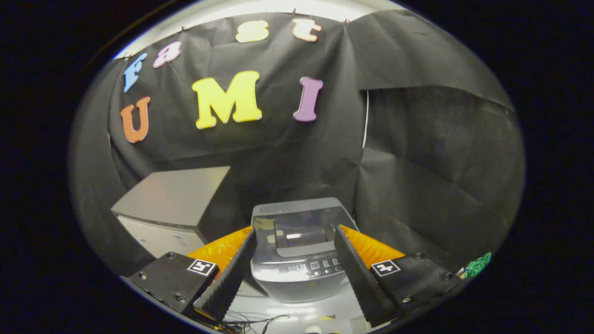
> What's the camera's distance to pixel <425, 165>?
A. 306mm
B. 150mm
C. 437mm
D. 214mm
C
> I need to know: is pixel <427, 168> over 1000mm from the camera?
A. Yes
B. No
B
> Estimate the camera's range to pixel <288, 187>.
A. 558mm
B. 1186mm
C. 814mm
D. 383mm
C
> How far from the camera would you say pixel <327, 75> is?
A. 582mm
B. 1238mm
A
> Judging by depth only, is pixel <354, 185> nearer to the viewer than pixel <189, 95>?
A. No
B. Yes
A
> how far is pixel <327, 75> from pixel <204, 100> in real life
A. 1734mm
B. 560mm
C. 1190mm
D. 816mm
B
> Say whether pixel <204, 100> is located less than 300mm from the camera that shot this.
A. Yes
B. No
B
